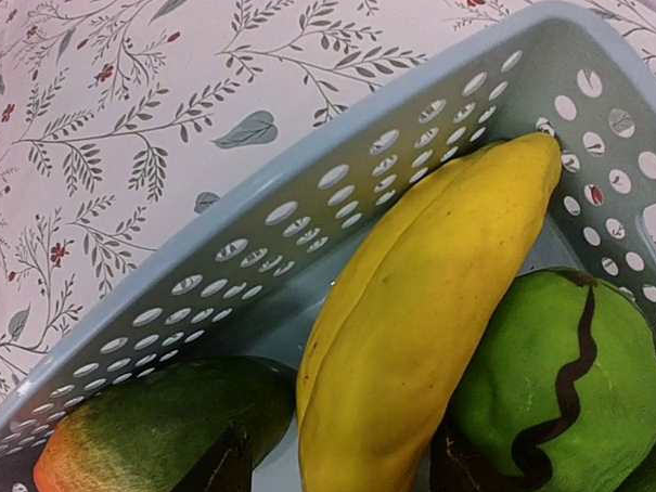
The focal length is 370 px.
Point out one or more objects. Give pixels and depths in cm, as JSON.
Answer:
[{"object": "light-blue basket", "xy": [311, 208], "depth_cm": 9.4}, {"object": "yellow banana", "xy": [420, 316], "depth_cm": 7.8}]

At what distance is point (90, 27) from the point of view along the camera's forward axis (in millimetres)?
193

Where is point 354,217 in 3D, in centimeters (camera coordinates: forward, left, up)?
(12.6, -0.9, 1.0)

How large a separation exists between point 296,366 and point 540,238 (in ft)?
0.389

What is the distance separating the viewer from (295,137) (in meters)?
0.162

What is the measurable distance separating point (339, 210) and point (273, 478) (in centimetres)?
12.4

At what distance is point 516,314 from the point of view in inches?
3.36

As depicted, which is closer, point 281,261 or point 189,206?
point 281,261

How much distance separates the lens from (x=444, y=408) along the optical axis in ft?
0.260

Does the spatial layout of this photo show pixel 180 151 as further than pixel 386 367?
Yes

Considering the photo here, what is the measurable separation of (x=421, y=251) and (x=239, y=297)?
6.7cm

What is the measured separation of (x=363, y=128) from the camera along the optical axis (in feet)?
0.238

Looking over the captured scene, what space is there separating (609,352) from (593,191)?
6.5 centimetres

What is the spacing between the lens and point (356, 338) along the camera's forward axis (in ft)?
0.269

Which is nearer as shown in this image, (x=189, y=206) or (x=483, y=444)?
(x=483, y=444)

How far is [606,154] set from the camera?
3.60 inches

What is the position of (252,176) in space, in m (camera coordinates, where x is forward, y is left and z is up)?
(0.073, 0.015, 0.014)

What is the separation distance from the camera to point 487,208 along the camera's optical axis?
0.085 metres
